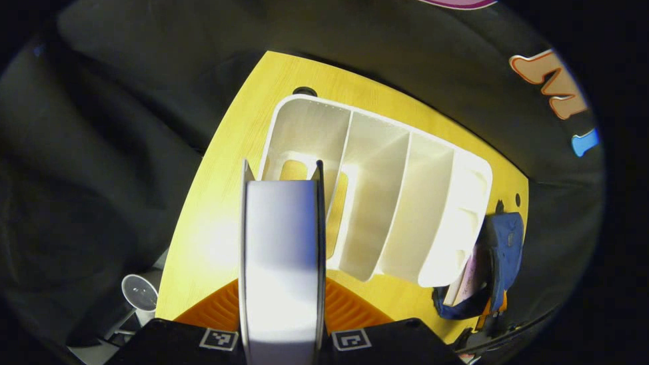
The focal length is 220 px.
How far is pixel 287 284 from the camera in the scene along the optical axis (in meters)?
0.09

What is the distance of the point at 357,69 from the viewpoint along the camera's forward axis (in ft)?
1.43

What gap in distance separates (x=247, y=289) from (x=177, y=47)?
48.3 centimetres

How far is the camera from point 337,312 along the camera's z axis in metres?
0.09

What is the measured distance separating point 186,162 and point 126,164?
0.24 m

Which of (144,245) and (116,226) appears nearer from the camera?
(116,226)

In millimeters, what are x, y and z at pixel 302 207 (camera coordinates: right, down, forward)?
(-10, 14, 103)

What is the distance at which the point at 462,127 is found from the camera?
0.55m

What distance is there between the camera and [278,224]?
0.10 metres

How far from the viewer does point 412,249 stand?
0.30m

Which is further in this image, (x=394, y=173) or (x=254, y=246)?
(x=394, y=173)

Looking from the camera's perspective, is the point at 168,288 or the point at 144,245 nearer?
the point at 168,288

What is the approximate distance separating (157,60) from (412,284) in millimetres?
795

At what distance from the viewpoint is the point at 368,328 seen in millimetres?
69

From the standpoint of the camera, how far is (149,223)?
597mm

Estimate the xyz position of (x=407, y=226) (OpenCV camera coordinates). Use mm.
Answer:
(146, 83, 343)

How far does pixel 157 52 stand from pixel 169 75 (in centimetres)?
9.1

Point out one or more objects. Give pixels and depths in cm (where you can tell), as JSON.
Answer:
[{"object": "book", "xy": [281, 266], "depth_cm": 9.0}, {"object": "white bookshelf", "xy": [391, 192], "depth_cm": 27.6}, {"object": "yellow table", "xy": [211, 240], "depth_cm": 31.7}, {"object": "blue schoolbag", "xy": [501, 252]}]
